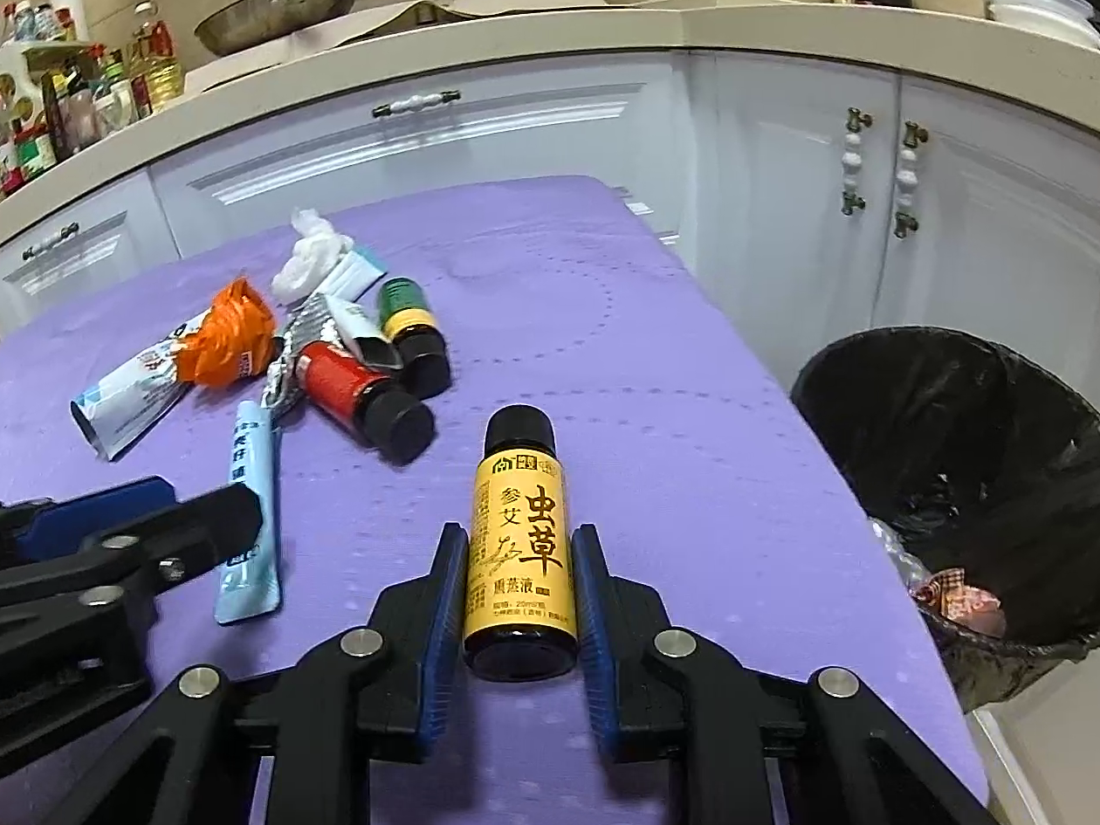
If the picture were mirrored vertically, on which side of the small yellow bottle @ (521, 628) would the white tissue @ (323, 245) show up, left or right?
left

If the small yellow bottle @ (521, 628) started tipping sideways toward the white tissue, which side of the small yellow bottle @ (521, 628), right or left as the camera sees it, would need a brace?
left

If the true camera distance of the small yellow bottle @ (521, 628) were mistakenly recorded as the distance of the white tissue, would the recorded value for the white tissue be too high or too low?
too low

